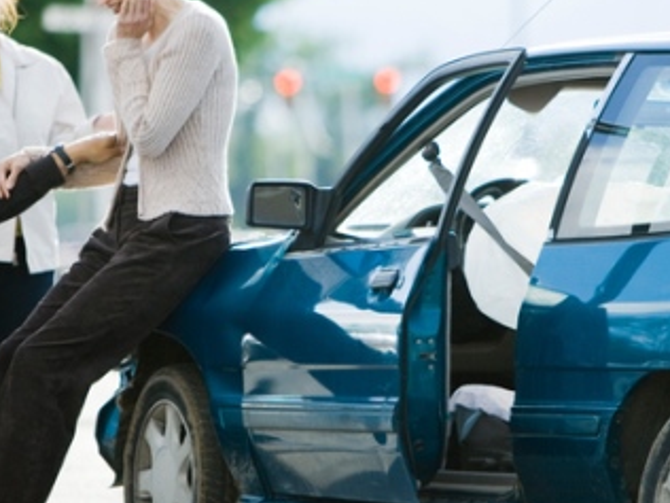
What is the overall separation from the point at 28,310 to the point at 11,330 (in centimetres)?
9

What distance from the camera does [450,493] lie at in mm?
7771

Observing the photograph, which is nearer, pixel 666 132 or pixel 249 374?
pixel 666 132

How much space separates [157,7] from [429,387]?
182 centimetres

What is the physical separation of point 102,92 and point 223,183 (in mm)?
32496

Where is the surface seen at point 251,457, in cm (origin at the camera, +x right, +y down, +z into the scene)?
(-24, 59, 857)

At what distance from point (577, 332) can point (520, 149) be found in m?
1.41

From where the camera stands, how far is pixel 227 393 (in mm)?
8681

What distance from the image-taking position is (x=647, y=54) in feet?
24.4

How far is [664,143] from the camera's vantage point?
285 inches

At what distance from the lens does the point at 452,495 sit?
7.76 m

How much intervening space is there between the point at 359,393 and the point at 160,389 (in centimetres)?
125

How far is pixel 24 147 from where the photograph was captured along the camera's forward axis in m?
9.82

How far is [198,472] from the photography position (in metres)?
8.78

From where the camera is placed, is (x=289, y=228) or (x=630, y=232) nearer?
(x=630, y=232)

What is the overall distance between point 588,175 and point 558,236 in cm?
18

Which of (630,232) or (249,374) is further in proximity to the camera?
(249,374)

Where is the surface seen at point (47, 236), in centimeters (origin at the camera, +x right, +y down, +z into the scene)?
(-95, -5, 980)

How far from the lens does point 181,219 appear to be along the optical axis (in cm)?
893

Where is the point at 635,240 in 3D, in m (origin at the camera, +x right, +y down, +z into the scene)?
(0.72, -0.03, 7.11)

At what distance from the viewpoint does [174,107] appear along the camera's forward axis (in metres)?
8.84
